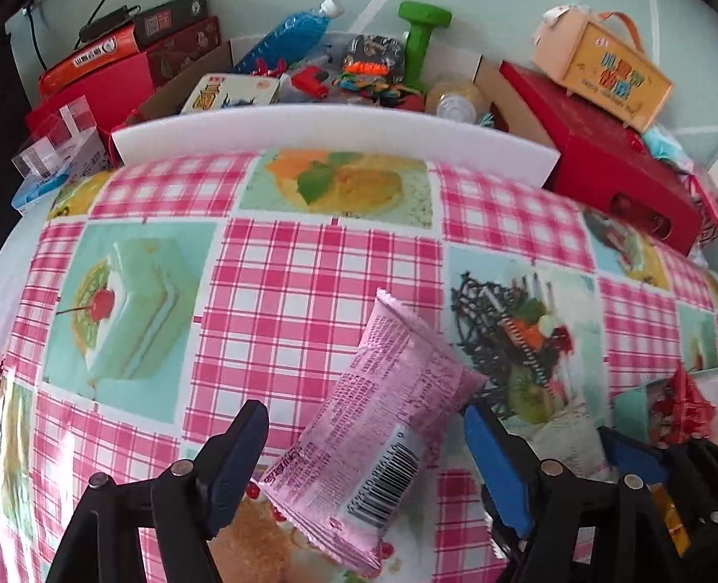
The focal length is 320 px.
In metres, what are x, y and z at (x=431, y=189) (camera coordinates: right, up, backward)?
(0.046, 0.066, -0.191)

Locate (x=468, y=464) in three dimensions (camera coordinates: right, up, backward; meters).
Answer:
(0.052, -0.081, -0.126)

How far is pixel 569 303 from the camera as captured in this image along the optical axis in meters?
0.167

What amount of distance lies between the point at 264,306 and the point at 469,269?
0.367 feet

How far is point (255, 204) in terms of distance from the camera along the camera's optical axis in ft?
0.569

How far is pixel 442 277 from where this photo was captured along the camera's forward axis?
0.165 metres

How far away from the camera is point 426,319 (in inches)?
6.13

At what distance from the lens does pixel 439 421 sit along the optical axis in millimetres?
108

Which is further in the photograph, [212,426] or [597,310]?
[597,310]

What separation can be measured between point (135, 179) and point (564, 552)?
288mm

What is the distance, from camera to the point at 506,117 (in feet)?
1.017

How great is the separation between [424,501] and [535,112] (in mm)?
407

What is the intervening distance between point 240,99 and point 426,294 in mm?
300

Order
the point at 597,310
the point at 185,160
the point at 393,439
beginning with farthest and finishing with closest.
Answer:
the point at 185,160
the point at 597,310
the point at 393,439

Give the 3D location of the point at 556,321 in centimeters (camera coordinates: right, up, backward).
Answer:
(11.9, -1.6, -16.2)

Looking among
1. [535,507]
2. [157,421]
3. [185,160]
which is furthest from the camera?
[185,160]

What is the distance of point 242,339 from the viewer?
14.4 cm

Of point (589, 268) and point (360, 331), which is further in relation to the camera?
point (589, 268)

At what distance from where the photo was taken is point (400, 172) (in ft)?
0.644

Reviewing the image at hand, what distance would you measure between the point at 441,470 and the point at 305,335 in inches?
3.60

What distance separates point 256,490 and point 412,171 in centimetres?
20.5

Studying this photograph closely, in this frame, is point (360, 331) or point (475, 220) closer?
point (360, 331)

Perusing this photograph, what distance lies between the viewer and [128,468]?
0.106m
